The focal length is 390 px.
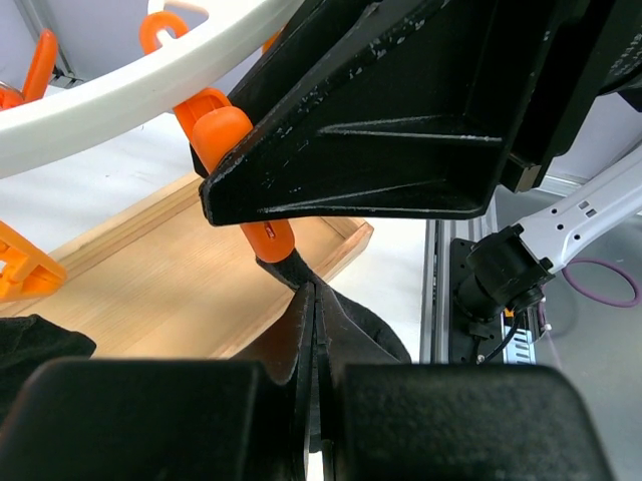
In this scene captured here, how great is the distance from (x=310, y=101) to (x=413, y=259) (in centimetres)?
51.3

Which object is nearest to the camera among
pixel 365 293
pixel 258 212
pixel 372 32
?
pixel 372 32

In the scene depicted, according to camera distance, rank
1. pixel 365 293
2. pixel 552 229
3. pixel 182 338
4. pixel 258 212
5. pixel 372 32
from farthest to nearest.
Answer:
pixel 365 293 > pixel 182 338 > pixel 552 229 > pixel 258 212 > pixel 372 32

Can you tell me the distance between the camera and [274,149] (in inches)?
3.78

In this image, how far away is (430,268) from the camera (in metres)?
0.577

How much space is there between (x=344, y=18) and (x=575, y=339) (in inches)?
23.39

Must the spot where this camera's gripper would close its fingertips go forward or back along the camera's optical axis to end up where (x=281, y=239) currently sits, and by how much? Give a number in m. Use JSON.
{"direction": "back", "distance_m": 0.023}

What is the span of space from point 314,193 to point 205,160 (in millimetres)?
30

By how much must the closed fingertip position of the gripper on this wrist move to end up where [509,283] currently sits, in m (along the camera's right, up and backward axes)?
(0.204, -0.023, -0.273)

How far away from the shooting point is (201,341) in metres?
0.467

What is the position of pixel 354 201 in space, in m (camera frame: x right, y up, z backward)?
(0.009, 0.012, -0.113)

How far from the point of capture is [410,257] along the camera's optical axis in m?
0.582

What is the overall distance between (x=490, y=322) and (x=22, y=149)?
1.781ft

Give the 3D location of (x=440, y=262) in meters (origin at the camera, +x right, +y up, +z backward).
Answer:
(0.175, -0.027, -0.579)

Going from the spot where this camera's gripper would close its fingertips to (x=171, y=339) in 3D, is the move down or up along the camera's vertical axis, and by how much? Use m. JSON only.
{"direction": "down", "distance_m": 0.094}

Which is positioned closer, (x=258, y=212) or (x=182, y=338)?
(x=258, y=212)

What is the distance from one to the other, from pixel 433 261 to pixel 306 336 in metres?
0.520

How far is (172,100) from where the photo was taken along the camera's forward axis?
94 millimetres

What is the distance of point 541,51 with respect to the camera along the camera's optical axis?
87mm

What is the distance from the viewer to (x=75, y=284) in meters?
0.481

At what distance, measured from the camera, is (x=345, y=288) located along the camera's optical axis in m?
0.537

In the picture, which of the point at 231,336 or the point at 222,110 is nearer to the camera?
the point at 222,110

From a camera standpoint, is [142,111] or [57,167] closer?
[142,111]

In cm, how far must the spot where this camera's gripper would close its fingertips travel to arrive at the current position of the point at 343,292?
38.8

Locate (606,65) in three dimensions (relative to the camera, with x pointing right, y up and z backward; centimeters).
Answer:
(7.0, 4.4, -9.5)

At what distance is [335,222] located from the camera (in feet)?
1.869

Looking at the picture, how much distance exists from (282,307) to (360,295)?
0.122m
